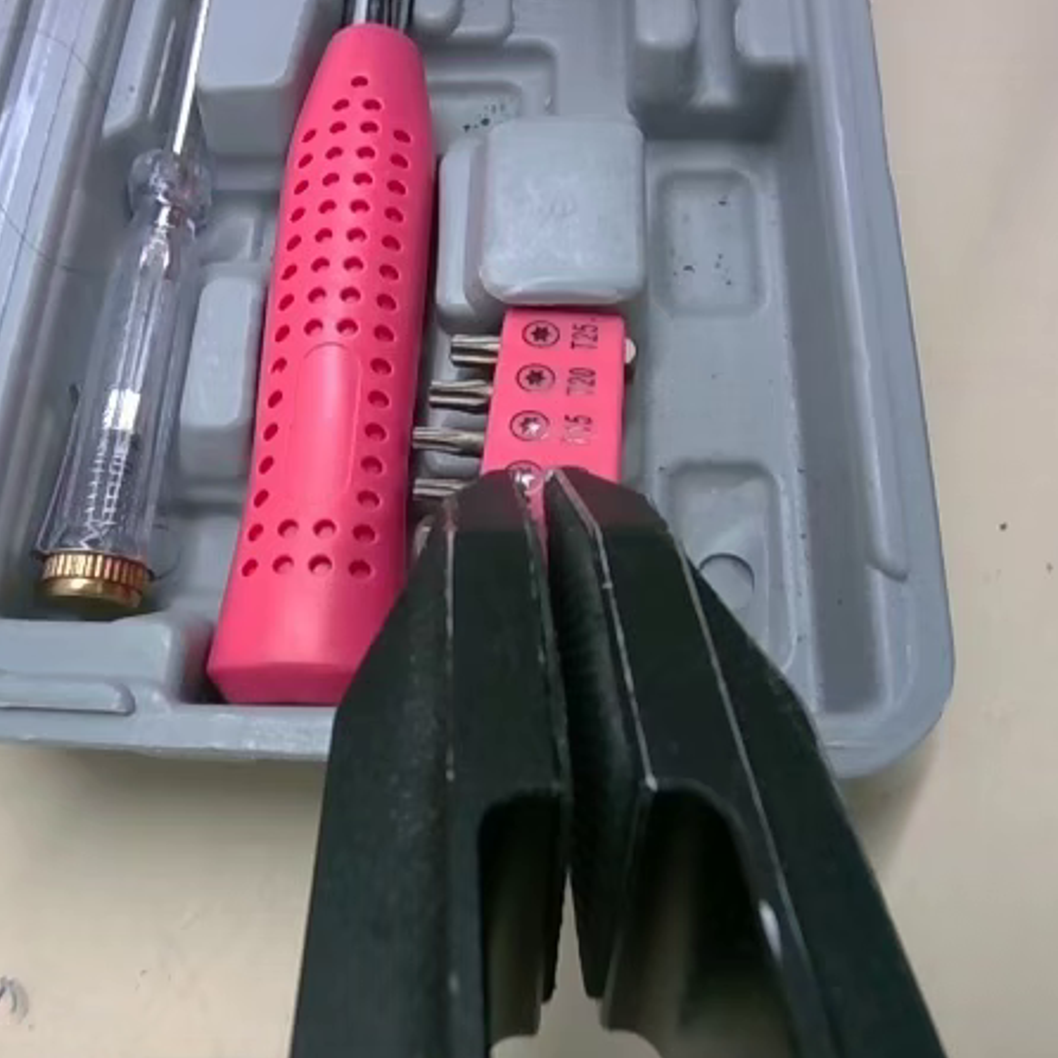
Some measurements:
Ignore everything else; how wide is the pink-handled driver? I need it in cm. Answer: about 2.1 cm
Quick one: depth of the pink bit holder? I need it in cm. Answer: about 11.6 cm
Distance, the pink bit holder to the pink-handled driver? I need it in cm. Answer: about 3.0 cm
